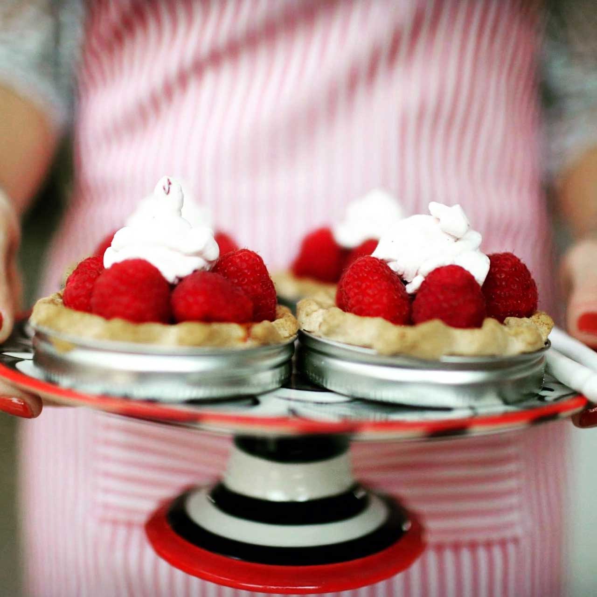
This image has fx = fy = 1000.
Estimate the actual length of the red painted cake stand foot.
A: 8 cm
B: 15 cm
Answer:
A
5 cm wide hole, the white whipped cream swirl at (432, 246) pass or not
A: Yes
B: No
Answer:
A
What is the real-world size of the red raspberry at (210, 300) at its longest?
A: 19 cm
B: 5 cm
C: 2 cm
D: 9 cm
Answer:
C
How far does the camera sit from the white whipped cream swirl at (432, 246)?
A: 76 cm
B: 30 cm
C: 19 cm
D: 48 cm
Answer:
B
